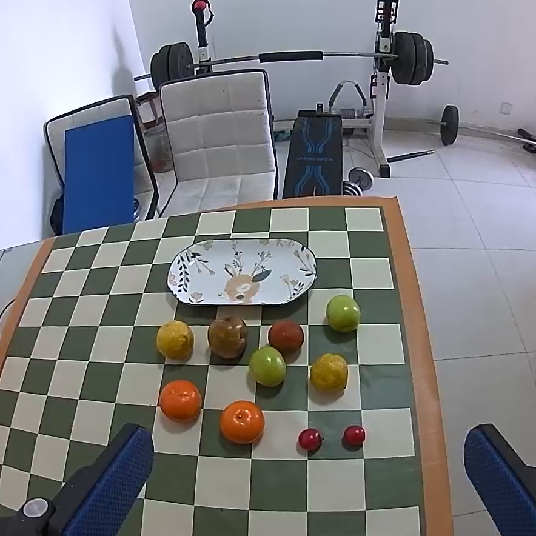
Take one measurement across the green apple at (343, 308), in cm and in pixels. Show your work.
Physical size ≈ 6.1 cm
Edges: (343, 294), (343, 332)
Apparent size = 332 - 294 = 38 px
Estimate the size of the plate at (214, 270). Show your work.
Physical size ≈ 28.0 cm
Edges: (168, 271), (315, 271)
Apparent size = 315 - 168 = 147 px
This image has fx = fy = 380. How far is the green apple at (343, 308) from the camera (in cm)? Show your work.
Depth = focal length * physical size / apparent size = 380 * 6.1 / 38 = 61.0 cm
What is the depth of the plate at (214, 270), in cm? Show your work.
Depth = focal length * physical size / apparent size = 380 * 28.0 / 147 = 72.4 cm
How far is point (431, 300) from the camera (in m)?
1.544
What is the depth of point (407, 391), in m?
0.560
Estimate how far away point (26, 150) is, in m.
0.995
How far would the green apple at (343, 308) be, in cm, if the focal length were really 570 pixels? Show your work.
Depth = focal length * physical size / apparent size = 570 * 6.1 / 38 = 91.5 cm
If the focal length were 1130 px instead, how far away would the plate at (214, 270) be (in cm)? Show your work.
Depth = focal length * physical size / apparent size = 1130 * 28.0 / 147 = 215.2 cm
